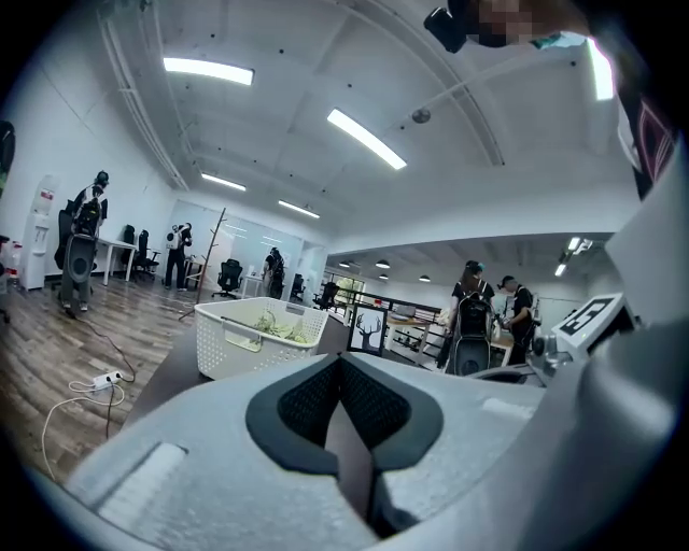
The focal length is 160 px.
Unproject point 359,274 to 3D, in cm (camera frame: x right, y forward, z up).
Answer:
(60.9, 545.1, -8.7)

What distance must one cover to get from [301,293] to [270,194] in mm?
3464

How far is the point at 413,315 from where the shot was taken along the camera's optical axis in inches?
97.74

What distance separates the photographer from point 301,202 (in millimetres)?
5089

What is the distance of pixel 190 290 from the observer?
322.1 centimetres

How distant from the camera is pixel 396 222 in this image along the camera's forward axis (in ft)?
11.501

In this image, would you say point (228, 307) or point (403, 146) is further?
point (403, 146)

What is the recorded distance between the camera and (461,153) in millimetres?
2037

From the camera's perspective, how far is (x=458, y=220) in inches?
90.73

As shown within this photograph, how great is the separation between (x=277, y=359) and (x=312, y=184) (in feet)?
16.102

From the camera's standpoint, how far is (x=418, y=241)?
2.940m

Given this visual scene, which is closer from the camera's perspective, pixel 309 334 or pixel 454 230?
pixel 309 334

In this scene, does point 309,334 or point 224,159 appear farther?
point 224,159

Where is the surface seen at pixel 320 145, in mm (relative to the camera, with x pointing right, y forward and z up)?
(-431, 2896, 2657)

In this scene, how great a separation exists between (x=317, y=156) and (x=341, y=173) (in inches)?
28.53

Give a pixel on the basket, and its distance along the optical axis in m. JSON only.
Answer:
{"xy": [258, 342], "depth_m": 0.243}

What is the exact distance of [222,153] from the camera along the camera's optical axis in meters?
3.206

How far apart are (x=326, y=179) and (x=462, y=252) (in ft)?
12.794
